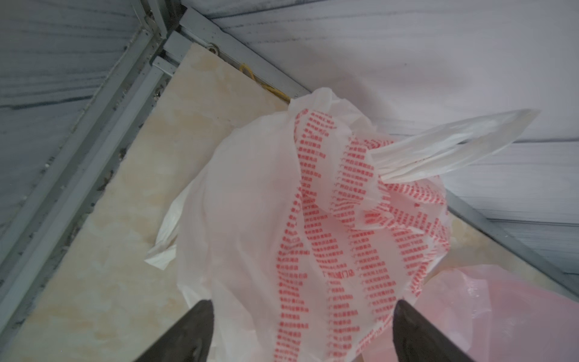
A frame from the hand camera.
Prompt: distance from camera to the spot at pixel x=384, y=52? Use cm. Format: JSON
Response: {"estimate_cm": 13.7}

Prompt: Estimate depth: the spot at pixel x=269, y=66. Use cm. Format: JSON
Response: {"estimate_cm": 19.7}

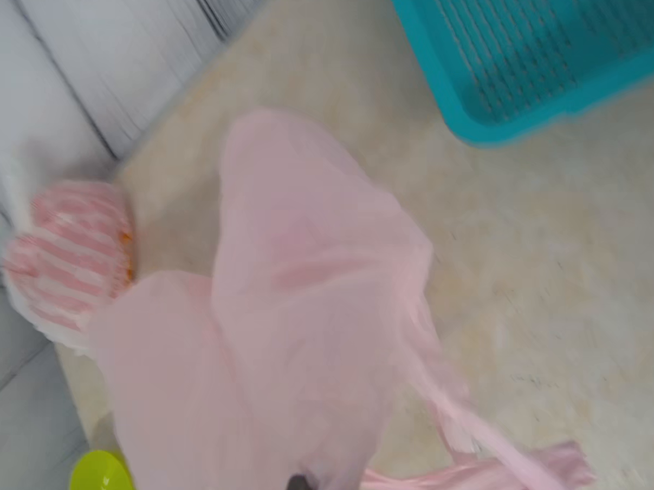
Prompt: distance from camera to the spot at pixel x=462, y=194? Use cm. Format: JSON
Response: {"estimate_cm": 35.1}

Prompt: Estimate depth: the spot at pixel x=151, y=45. Use cm. Format: JSON
Response: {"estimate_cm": 42.8}

